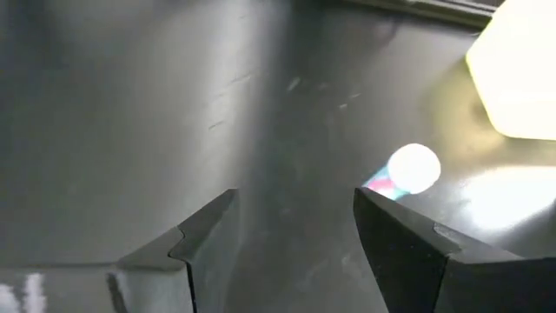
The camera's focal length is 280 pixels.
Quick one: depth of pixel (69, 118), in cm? 19.3 centimetres, roughly.
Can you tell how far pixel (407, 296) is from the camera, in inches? About 2.9 inches from the camera.
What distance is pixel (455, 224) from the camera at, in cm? The camera is 20.4 centimetres from pixel (455, 224).
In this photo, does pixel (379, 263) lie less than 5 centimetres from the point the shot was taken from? no
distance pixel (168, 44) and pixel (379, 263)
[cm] Roughly 22.4 centimetres.
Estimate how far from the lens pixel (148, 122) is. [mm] Roughly 201 millimetres.
